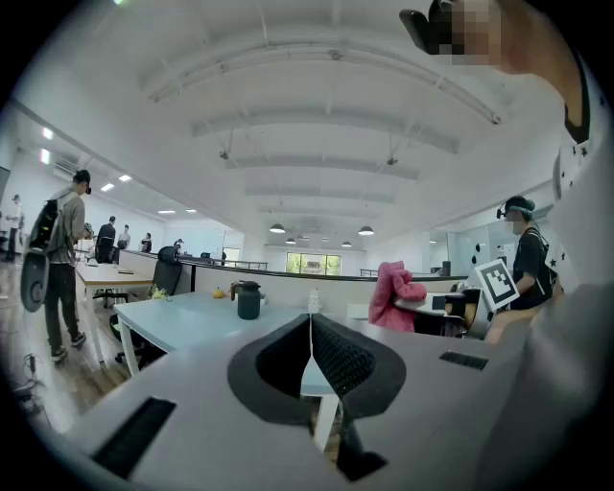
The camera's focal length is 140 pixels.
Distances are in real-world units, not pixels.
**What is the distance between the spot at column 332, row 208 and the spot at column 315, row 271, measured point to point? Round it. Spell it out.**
two hundred sixty-seven centimetres

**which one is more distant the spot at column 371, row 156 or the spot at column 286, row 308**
the spot at column 371, row 156

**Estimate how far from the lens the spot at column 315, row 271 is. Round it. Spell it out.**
six hundred centimetres

